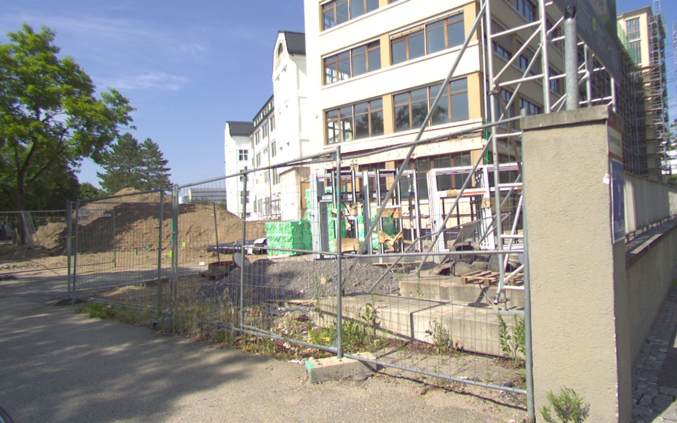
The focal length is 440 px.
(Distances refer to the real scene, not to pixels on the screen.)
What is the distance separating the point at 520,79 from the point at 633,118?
7303 centimetres

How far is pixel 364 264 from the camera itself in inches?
365

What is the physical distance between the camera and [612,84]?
7144 mm

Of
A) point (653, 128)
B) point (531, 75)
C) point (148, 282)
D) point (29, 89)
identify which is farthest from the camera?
point (653, 128)

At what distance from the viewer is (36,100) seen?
81.8ft

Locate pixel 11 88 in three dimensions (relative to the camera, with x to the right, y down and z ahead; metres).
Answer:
(-19.31, -7.09, 26.60)

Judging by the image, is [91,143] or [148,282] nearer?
[148,282]

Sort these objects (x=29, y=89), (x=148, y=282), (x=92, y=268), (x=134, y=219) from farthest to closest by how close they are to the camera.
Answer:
(x=134, y=219) → (x=29, y=89) → (x=92, y=268) → (x=148, y=282)

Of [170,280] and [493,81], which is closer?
[493,81]

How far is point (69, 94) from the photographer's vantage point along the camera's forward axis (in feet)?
78.1

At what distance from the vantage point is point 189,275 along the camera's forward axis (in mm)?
13208

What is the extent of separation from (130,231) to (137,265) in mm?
7914

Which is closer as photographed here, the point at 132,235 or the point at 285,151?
the point at 132,235

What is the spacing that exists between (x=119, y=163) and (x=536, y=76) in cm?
8700

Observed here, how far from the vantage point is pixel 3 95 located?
85.0ft

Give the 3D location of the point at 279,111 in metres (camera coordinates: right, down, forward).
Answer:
(-6.29, -10.56, 47.90)

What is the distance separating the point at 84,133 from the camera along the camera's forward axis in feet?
72.9

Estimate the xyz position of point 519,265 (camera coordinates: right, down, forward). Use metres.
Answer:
(3.08, 0.88, 7.43)

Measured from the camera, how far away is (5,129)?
21.3m

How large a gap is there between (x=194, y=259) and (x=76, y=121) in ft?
32.9

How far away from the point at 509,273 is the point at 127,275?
480 inches

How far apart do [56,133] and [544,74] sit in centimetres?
3108

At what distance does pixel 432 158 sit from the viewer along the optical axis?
26096 mm
